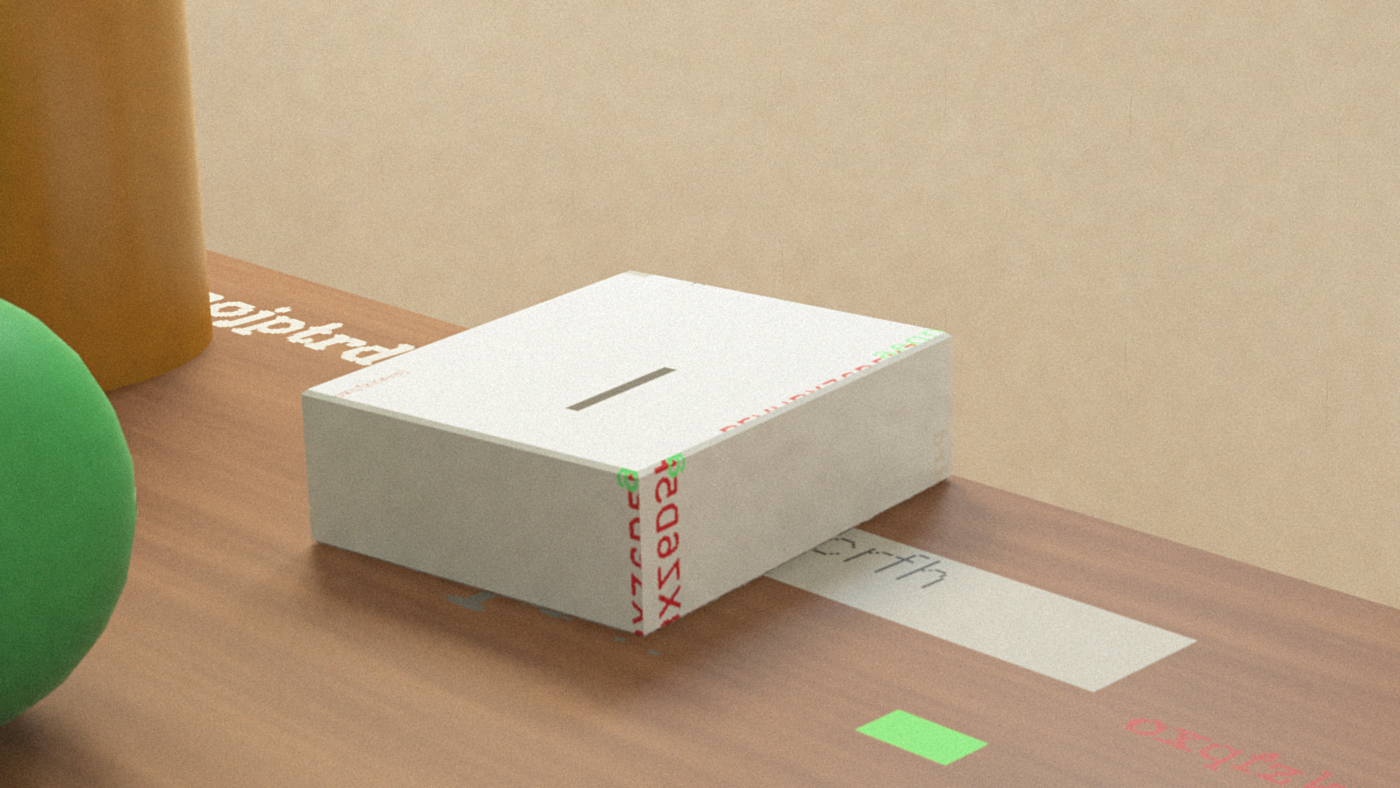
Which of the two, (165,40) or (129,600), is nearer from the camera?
(129,600)

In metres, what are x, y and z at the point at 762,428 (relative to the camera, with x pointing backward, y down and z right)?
(-0.452, 0.005, 0.010)

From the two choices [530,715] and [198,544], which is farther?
[198,544]

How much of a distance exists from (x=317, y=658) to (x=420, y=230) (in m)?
0.589

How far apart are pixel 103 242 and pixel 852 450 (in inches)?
6.45

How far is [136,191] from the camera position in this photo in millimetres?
554

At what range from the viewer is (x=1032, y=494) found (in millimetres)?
834

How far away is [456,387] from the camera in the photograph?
1.540 feet

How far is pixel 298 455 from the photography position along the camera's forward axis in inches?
20.49

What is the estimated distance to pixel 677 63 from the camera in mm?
898

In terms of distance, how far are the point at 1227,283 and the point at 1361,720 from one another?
1.220 ft

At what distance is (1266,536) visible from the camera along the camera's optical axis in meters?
0.776

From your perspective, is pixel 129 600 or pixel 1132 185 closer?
pixel 129 600

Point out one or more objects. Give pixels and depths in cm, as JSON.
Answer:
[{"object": "box", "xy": [629, 446], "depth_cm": 44.0}]

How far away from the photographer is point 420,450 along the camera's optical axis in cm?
45.6

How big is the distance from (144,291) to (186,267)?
0.54 inches

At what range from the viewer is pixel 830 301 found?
875 mm

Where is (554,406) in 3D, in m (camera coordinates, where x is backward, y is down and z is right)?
(-0.459, 0.002, -0.023)
